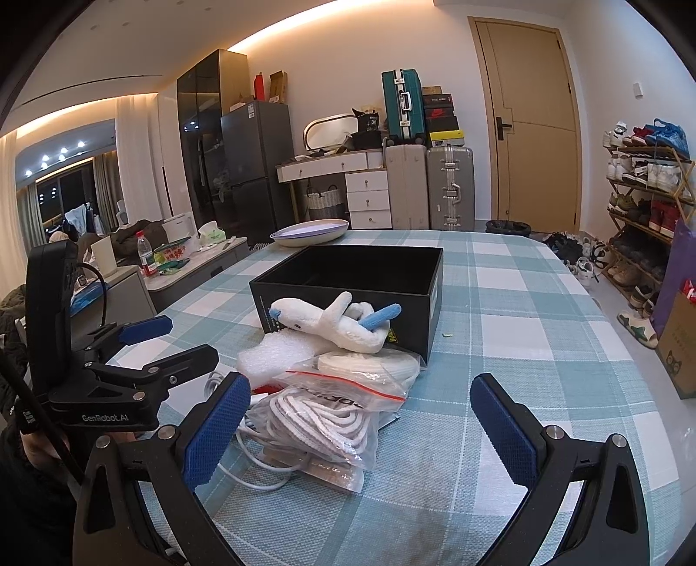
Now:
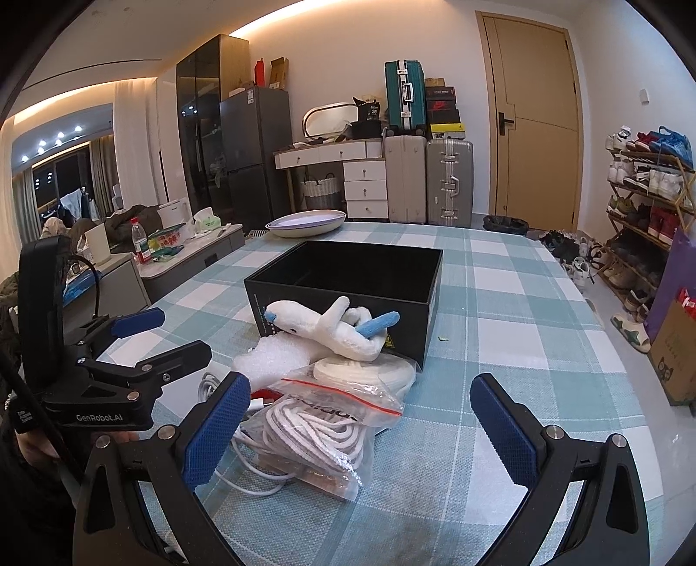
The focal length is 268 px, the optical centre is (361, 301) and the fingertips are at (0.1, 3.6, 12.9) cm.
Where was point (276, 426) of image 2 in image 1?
[279, 413]
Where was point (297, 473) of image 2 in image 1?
[302, 465]
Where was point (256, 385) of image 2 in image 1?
[261, 377]
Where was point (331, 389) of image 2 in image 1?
[334, 378]
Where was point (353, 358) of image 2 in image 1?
[357, 351]
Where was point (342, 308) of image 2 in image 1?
[345, 303]
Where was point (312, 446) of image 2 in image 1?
[316, 431]
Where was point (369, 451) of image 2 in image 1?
[373, 438]
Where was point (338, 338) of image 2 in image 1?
[341, 330]
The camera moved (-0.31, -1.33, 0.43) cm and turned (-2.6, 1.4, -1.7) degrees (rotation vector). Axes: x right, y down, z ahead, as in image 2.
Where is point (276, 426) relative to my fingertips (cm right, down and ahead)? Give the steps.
In image 1: (279, 413)
Lens distortion: too large to triangulate
Depth by eye ≈ 11.8 cm
Right of the camera ≈ -4.2 cm
Down from the camera ≈ 6.2 cm
From the fingertips = (right, down, depth) - fingertips = (-4.2, 6.2, 11.8) - (0.1, 3.6, 12.9) = (-4.3, 2.6, -1.1) cm
Between the fingers? no
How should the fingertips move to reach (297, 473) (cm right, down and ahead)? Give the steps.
In image 1: (302, 465)
Lens distortion: too large to triangulate
Depth by eye ≈ 13.5 cm
Right of the camera ≈ -3.9 cm
Down from the camera ≈ 10.4 cm
From the fingertips = (right, down, depth) - fingertips = (-3.9, 10.4, 13.5) - (0.1, 3.6, 12.9) = (-4.0, 6.8, 0.6) cm
Between the fingers? no
